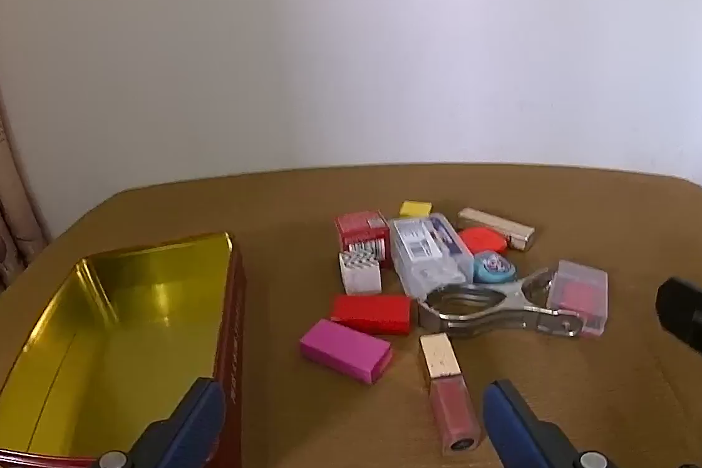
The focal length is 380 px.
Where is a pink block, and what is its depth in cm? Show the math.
Pixel: (357, 354)
Endpoints: (337, 370), (353, 329)
Size in the image = √((353 - 337)² + (370 - 329)²) = 44 px
Actual size ≈ 3.7 cm
Distance = focal length · actual size / size in the image = 380 · 3.7 / 44 = 32.0 cm
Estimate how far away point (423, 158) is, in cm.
63.8
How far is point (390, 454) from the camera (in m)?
0.240
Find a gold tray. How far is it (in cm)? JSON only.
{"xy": [131, 328], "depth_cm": 37.0}
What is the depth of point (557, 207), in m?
0.516
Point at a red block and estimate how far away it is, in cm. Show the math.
Pixel: (371, 314)
Endpoints: (330, 314), (411, 314)
Size in the image = 411 - 330 = 81 px
Actual size ≈ 7.2 cm
Distance = focal length · actual size / size in the image = 380 · 7.2 / 81 = 33.8 cm
